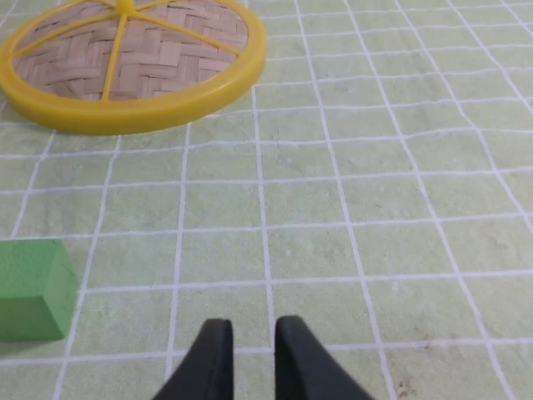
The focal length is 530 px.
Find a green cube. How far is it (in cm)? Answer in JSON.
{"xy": [25, 285], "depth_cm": 23.8}
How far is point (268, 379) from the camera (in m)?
0.24
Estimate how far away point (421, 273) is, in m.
0.28
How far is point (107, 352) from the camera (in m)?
0.25
